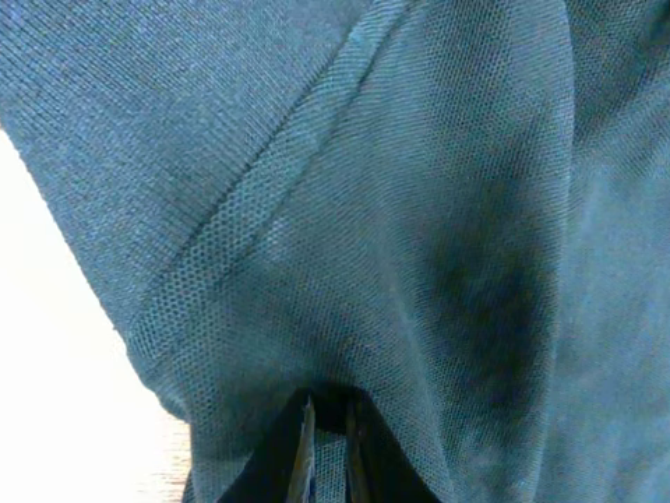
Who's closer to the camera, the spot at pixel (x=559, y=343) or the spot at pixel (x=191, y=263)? spot at pixel (x=191, y=263)
